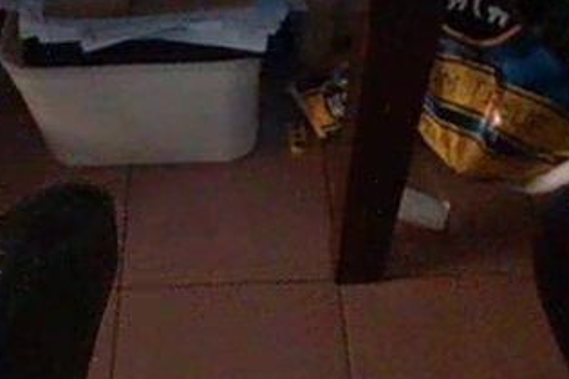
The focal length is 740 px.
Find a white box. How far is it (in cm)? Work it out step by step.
Pixel: (170, 110)
Endpoints: (16, 85), (254, 127)
Size in pixels = sqrt((254 - 16)^2 + (127 - 85)^2) = 242 px
Real size ≈ 28.7 cm
Distance = focal length * real size / size in pixels = 740 * 28.7 / 242 = 87.8 cm
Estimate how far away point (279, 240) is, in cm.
91.1
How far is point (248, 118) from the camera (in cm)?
91.3
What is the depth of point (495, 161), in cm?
87.3
